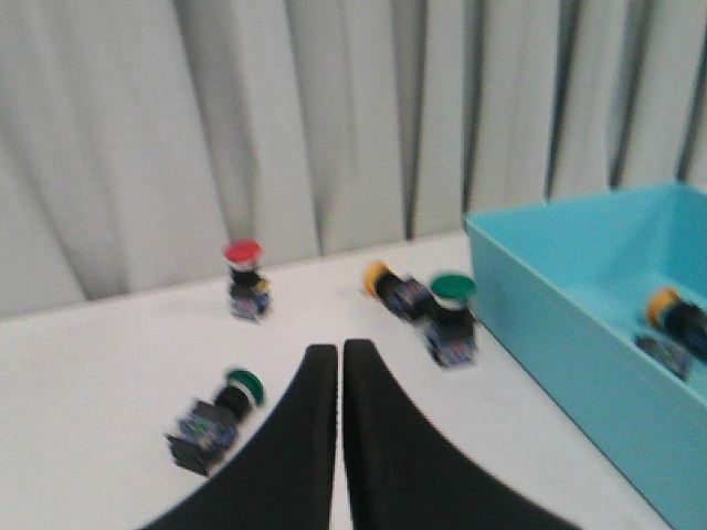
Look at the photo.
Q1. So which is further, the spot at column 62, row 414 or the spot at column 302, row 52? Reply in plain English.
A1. the spot at column 302, row 52

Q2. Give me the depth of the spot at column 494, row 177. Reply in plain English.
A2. Depth: 70.6 cm.

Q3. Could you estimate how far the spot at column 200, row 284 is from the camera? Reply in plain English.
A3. Approximately 63.0 cm.

